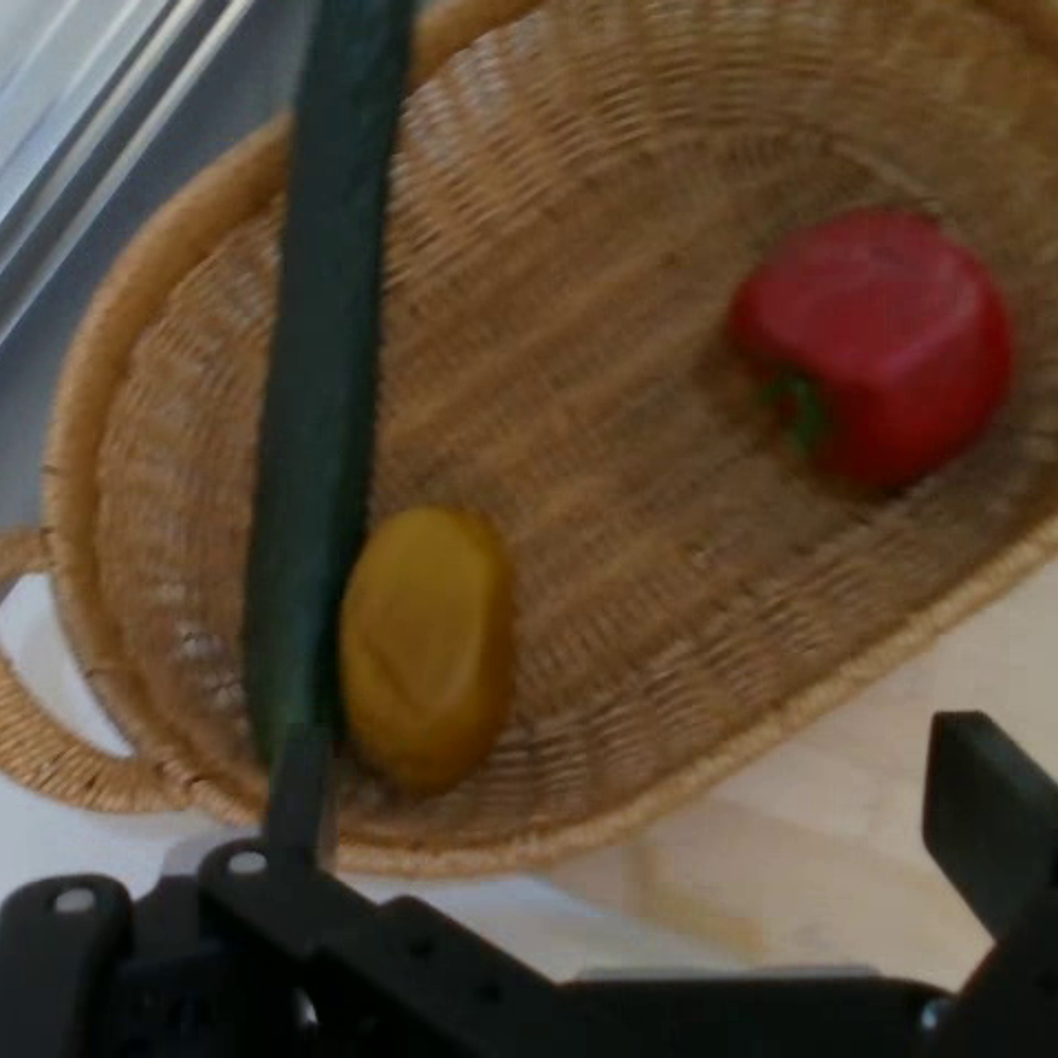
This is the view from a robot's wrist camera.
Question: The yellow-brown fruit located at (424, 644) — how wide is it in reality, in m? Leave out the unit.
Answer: 0.054

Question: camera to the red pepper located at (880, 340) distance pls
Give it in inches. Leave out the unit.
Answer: 15.0

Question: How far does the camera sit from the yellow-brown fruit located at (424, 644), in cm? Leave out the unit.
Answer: 40.0

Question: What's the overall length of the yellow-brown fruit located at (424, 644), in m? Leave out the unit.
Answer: 0.090

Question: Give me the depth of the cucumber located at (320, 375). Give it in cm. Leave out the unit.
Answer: 43.2

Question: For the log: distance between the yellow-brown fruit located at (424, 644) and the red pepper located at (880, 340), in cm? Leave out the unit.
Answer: 15.7

